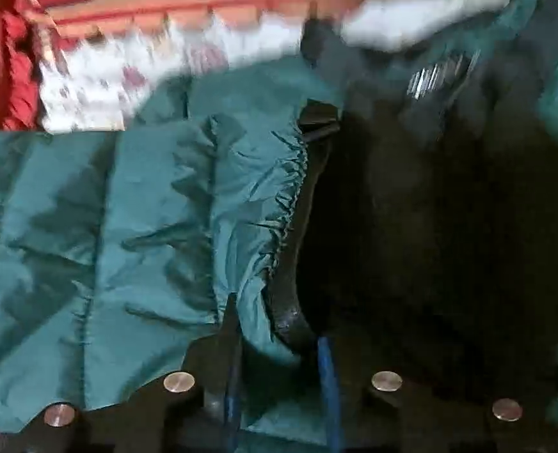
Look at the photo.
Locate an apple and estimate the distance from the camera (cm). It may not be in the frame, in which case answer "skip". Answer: skip
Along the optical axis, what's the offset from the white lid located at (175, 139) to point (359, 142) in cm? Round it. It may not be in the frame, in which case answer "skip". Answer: skip
how far apart point (61, 313) and the green puffer jacket located at (45, 252)
I need it in cm. Round it. It may not be in the frame, in which case answer "skip". Answer: 3 centimeters.
Quick one: depth of point (482, 429) in cm? Round it. Answer: 6 centimeters.
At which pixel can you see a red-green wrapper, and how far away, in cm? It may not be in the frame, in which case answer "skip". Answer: skip
How far are point (512, 46) and point (334, 342) from each other in cm? Round it. Answer: 18 centimeters.
